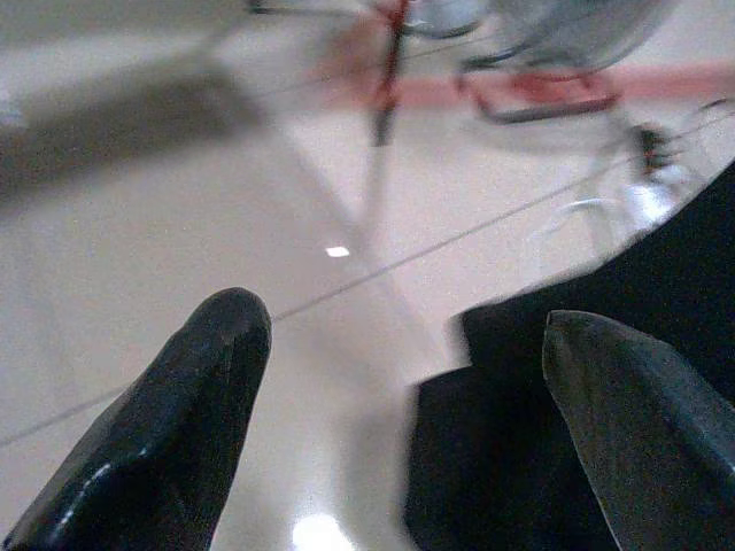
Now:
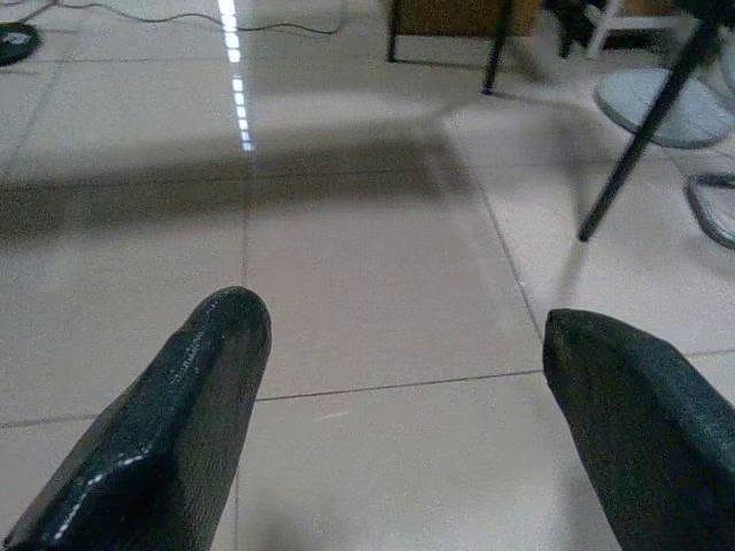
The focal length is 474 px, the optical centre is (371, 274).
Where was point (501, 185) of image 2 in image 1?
[291, 108]
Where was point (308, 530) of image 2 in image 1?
hidden
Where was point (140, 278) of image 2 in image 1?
out of view
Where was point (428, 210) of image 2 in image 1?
[223, 151]
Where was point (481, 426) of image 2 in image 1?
[323, 346]
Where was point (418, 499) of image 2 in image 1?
[280, 432]
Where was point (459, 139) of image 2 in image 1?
[238, 67]
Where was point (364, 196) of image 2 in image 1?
[148, 152]
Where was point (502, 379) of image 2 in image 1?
[332, 297]
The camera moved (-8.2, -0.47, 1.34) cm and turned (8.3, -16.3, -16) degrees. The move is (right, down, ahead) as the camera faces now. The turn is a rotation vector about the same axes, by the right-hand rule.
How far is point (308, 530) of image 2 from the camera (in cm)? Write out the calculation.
Match in image 1: hidden, so can't triangulate
Depth ≈ 65.1 cm
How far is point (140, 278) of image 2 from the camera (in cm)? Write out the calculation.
Match in image 1: out of view, so can't triangulate
Depth ≈ 87.7 cm
